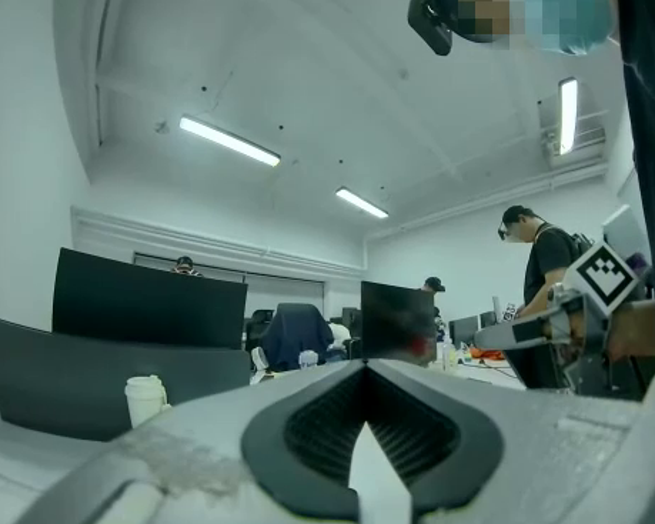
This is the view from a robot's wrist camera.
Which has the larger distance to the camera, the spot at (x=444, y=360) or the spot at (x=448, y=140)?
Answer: The spot at (x=448, y=140).
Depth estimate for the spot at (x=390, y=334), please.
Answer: Somewhere near 2.4 feet.
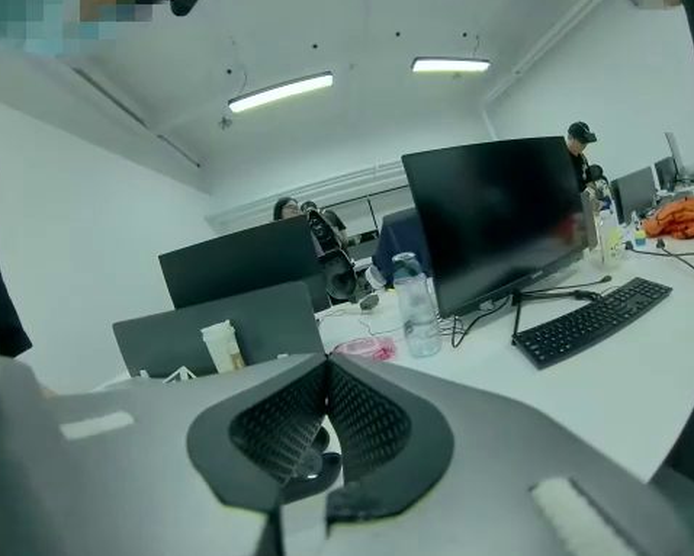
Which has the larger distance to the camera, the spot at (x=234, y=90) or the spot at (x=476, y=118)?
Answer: The spot at (x=476, y=118).
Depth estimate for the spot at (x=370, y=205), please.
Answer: Somewhere near 11.6 feet.
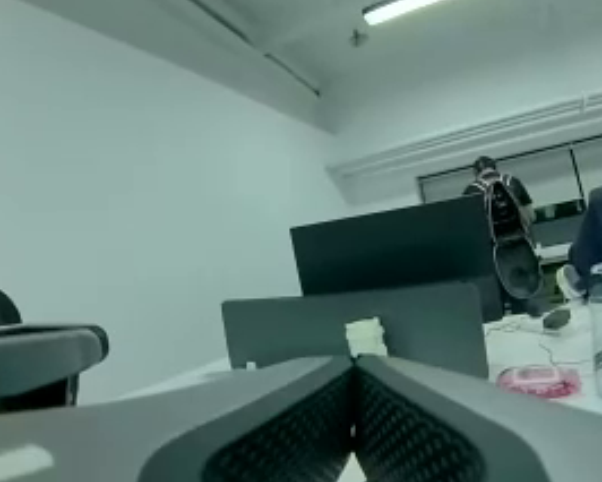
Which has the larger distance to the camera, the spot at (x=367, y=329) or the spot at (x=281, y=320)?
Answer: The spot at (x=281, y=320).
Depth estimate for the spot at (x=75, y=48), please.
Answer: Somewhere near 5.6 feet.
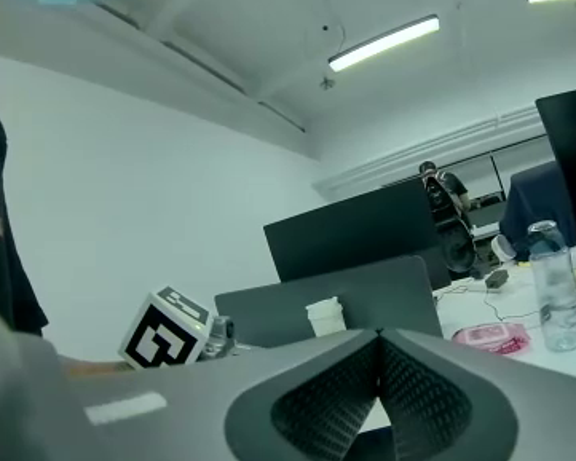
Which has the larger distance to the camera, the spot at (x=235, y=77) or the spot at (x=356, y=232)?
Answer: The spot at (x=235, y=77).
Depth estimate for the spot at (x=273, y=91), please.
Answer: Somewhere near 9.7 feet.
